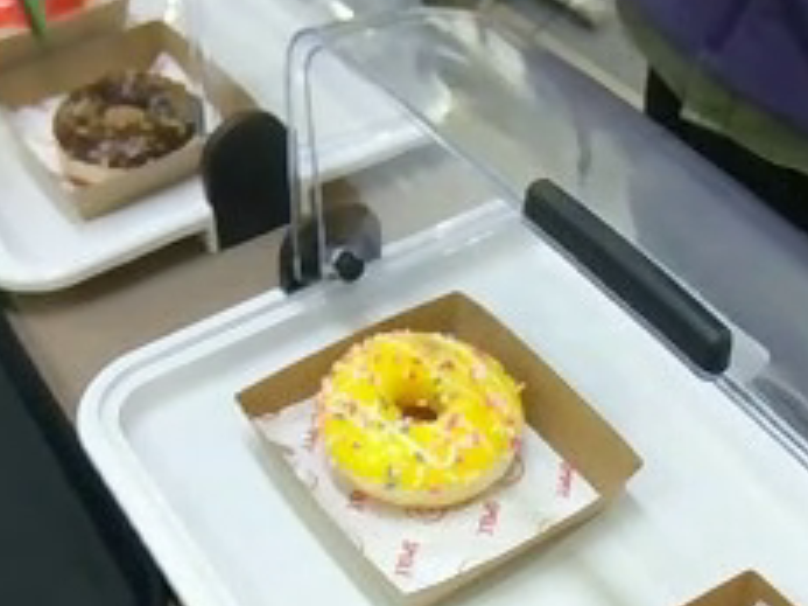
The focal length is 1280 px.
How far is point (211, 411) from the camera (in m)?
0.633
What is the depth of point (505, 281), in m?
0.654
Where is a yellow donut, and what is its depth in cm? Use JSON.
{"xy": [417, 411], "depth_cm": 58.8}
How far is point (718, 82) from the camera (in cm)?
68.2
